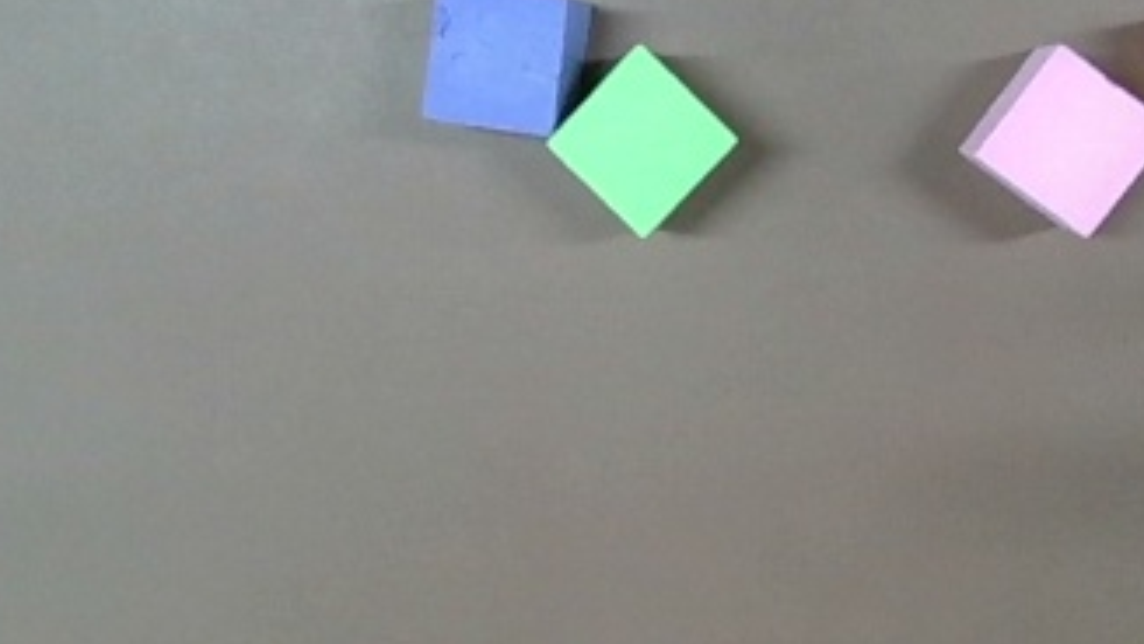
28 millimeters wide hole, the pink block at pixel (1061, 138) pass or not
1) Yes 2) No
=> 2
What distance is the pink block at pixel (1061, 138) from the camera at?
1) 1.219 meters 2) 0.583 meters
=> 2
